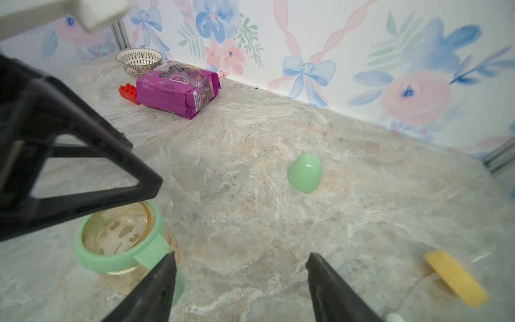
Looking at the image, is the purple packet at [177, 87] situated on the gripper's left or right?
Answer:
For the purple packet at [177, 87], it's left.
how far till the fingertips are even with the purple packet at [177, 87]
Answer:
It's 0.349 m.
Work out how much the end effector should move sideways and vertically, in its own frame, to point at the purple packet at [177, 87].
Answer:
Move the gripper 0.150 m left and 0.046 m up.
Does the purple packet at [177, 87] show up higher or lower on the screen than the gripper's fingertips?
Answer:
The purple packet at [177, 87] is higher in the picture.
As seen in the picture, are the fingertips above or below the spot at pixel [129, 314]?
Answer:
The fingertips appear above the spot at pixel [129, 314] in the picture.
